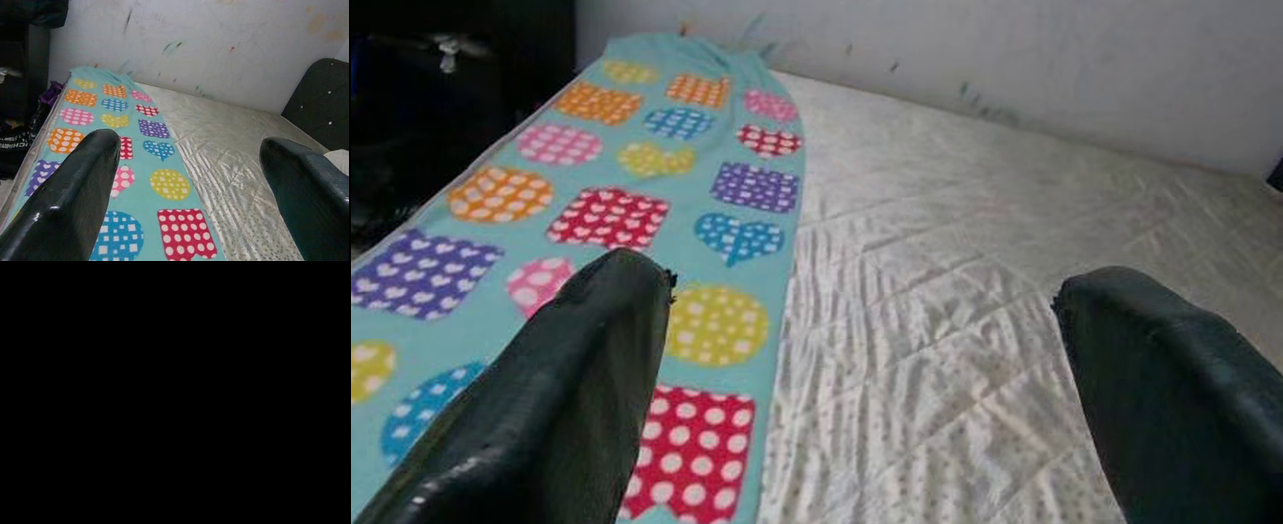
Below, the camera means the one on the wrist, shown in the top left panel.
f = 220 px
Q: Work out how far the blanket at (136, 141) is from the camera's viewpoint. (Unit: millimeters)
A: 823
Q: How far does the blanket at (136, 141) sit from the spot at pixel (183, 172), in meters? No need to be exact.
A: 0.21
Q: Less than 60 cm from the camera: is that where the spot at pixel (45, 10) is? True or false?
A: false
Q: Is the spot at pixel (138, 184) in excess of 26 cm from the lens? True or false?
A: true
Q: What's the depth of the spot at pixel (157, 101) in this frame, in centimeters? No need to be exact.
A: 123
